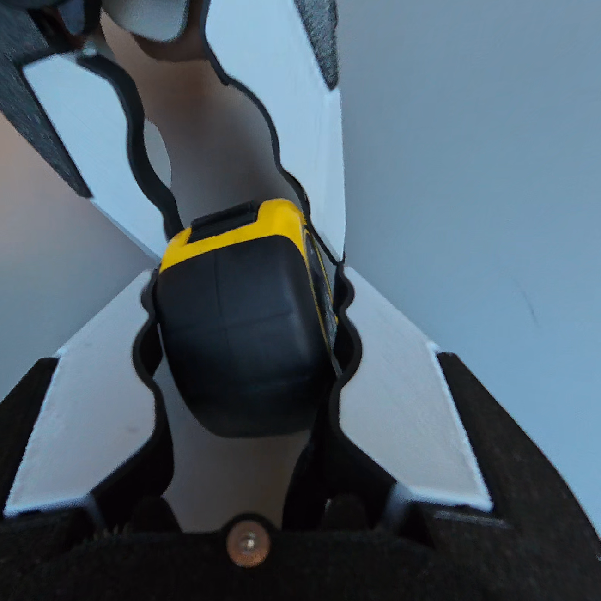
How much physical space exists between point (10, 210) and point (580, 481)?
35.4 cm

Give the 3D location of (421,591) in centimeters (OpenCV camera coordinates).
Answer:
(1.4, 3.7, 4.9)

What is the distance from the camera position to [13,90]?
0.10 m

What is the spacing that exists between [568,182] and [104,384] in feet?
0.62

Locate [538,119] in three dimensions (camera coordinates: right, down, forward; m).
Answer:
(0.100, -0.078, 0.178)

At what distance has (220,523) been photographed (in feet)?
0.54

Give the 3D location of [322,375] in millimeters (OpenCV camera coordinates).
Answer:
(5, 21, 104)

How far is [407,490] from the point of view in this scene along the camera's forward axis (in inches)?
2.53

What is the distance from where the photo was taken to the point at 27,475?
5.8cm

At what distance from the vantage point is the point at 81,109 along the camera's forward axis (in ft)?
0.35

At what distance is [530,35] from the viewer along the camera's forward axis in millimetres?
188

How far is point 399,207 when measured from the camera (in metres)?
0.18

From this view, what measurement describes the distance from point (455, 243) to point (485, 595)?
14.4cm

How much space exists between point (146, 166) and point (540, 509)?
142 mm

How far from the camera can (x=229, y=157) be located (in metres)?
0.21

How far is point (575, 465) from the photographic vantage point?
0.471 ft

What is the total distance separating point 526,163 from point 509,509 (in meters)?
0.16

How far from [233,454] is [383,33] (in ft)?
0.75
